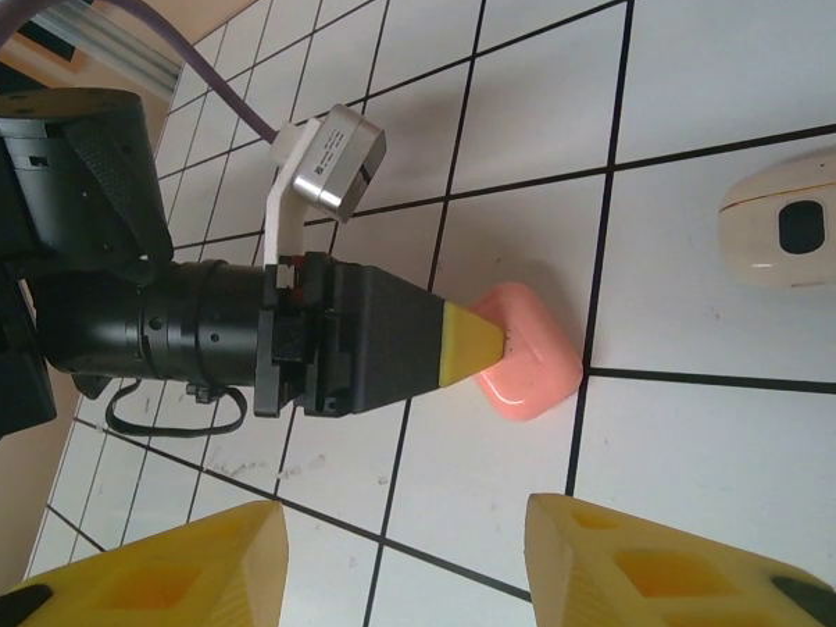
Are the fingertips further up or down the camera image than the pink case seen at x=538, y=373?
down
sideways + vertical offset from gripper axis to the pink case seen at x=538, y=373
right by 62 mm and down by 54 mm
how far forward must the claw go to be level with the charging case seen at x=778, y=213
around 120 mm
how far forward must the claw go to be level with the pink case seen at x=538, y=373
around 137 mm
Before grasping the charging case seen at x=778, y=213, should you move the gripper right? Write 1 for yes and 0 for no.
1
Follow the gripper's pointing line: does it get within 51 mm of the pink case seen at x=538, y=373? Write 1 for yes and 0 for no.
0
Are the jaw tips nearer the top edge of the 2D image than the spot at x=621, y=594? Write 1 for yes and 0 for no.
1
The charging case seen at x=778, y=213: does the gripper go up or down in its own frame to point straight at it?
up
